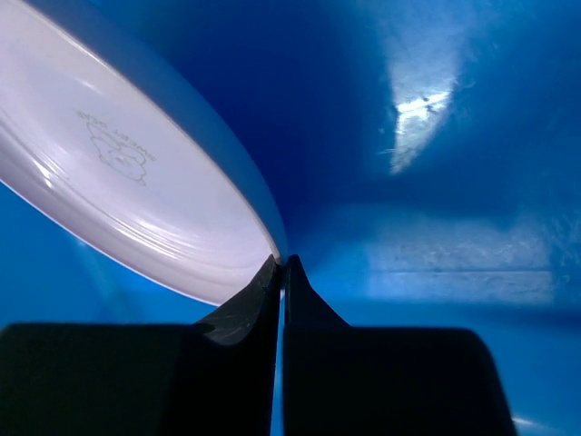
the surface at (210,329) camera distance ... 7.2cm
the surface at (37,302) camera distance ... 30.7cm
the surface at (172,123) camera distance ... 8.9cm
